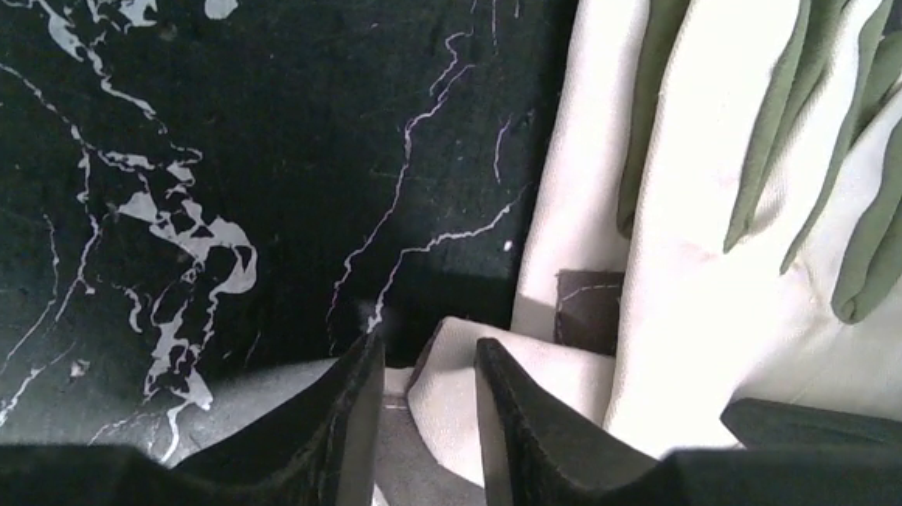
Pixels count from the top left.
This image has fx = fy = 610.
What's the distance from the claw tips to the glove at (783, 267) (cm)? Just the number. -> 11.5
